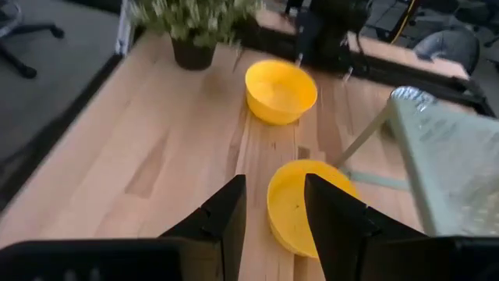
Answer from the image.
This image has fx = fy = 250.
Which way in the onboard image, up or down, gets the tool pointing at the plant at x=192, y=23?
up

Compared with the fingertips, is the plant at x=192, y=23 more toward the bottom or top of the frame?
top

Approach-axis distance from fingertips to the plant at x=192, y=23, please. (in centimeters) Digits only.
26.1

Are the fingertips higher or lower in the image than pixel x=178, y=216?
higher

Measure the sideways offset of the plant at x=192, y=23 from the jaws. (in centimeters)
left: 9.1

